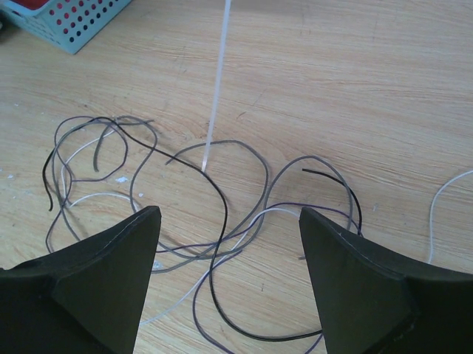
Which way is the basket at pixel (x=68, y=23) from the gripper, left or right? Left
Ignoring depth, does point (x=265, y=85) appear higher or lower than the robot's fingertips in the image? Higher
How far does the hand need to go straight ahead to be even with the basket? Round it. 37 centimetres
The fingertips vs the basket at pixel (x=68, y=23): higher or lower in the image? Lower
